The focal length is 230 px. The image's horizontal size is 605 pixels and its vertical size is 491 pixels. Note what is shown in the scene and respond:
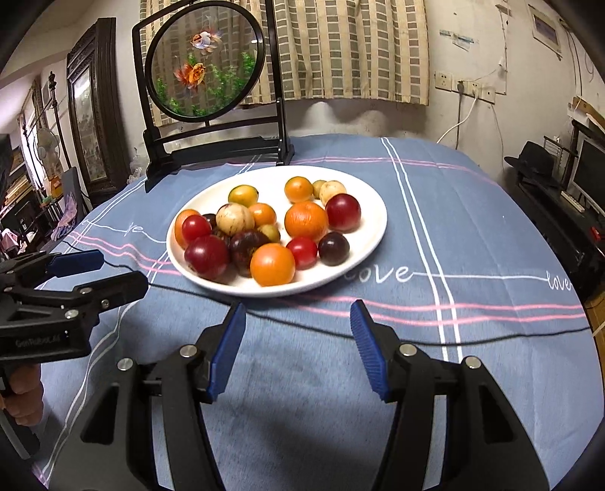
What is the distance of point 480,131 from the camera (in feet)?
2.501

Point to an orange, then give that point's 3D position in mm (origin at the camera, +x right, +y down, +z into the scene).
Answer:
[272, 264], at (-21, 14, 182)

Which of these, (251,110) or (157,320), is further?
(251,110)

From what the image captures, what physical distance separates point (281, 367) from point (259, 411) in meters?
0.037

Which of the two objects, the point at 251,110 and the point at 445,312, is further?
the point at 251,110

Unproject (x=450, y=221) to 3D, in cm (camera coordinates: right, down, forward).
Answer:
(19.1, -3.2, 24.9)

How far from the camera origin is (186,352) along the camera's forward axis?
0.072 metres

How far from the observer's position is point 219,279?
21.4 centimetres

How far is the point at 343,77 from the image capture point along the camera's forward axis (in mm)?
754

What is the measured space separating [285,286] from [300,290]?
15 mm

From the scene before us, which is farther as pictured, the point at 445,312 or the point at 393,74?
the point at 393,74

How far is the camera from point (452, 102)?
2.427ft

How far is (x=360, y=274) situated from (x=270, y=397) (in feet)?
0.440

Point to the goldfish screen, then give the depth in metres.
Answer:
(206, 62), 0.344 metres

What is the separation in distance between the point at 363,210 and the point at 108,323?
32.9 centimetres

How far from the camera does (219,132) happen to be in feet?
3.609

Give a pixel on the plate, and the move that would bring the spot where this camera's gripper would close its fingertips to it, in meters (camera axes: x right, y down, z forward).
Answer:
[373,212], offset (0.084, -0.076, 0.128)

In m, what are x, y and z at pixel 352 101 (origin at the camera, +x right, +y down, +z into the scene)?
(0.241, -0.662, 0.889)

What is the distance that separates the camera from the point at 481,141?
0.788 m

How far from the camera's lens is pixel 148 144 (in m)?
0.450
